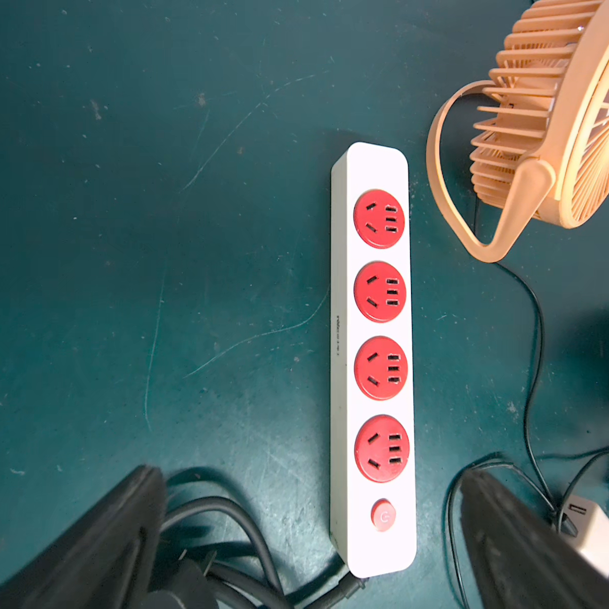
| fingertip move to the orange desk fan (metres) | right 0.130, up 0.086, forward 0.131 |
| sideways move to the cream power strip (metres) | right 0.036 |
